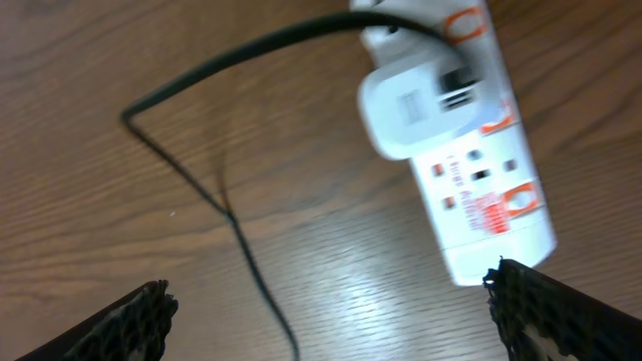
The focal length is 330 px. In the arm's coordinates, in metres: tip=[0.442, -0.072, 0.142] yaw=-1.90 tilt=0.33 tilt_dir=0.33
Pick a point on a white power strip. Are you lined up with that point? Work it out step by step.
White power strip: pixel (444, 126)
Spot straight below the gripper: (361, 192)
Error right in the picture ≈ 0.046 m
Error up in the picture ≈ 0.048 m
Picture right, in the arm's axes = (cos(yaw), sin(yaw)) = (cos(-1.90), sin(-1.90)) = (-0.323, -0.946)
Picture up, in the arm's axes = (-sin(yaw), cos(yaw)) = (0.946, -0.323)
Move = error right * picture right + error up * picture up = 0.046 * (-0.323, -0.946) + 0.048 * (0.946, -0.323) = (0.031, -0.059) m
Target = tip + move = (0.442, -0.072) + (0.031, -0.059) = (0.473, -0.131) m
Length of the move = sqrt(0.031^2 + (-0.059)^2) = 0.067 m
Lined up (within 0.02 m)? 0.067 >= 0.02, so no
